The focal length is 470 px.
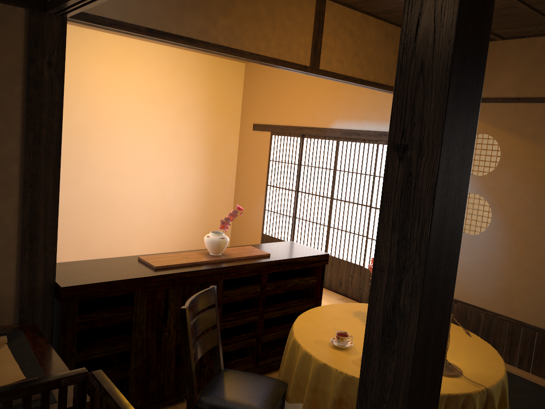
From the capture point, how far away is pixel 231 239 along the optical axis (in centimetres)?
790

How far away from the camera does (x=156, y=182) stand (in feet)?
22.6

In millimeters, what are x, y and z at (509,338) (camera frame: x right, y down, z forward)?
(2235, 1395, 4446)

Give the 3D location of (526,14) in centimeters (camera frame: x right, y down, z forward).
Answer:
(198, -138, 368)

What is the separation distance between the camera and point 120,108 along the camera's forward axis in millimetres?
6394

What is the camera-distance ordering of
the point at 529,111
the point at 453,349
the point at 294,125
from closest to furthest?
the point at 453,349
the point at 529,111
the point at 294,125

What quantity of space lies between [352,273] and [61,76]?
4364mm

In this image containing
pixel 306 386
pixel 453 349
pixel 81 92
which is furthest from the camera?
pixel 81 92

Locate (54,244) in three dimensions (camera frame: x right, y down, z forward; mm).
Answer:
(-1233, 305, 2670)

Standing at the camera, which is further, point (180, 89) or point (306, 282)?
point (180, 89)

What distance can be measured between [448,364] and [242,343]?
1.53m

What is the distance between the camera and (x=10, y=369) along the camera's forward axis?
82.1 inches

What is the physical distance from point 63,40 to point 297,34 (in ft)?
5.68

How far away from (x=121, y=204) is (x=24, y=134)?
4.21 meters

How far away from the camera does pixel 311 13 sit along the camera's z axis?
144 inches

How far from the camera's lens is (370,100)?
224 inches

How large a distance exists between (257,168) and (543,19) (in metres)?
4.46

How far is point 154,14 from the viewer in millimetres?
2856

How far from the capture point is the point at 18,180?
2518mm

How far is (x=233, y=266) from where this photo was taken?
3.39 metres

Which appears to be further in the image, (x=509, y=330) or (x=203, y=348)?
(x=509, y=330)

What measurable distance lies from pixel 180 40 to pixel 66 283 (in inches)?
63.7

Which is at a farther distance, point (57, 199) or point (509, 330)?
point (509, 330)
